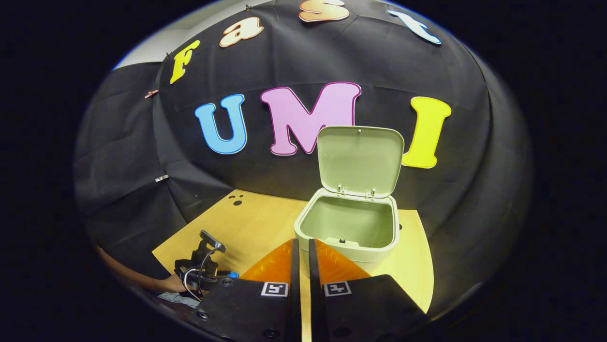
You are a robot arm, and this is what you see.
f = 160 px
farther from camera: the spot at column 199, row 159 or the spot at column 201, row 77? the spot at column 199, row 159
Need depth of the bin near column 350, row 228 from the camera. No need to be exact. Write numbers in words. forty-six centimetres
How far do you reckon the bin near column 350, row 228 is from the spot at column 209, row 120? No need to be exact. Write numbers in words. seventy-nine centimetres
Q: distance between the spot at column 199, row 159 and the spot at column 337, row 196? No need to be exact. Write numbers in words. eighty-six centimetres
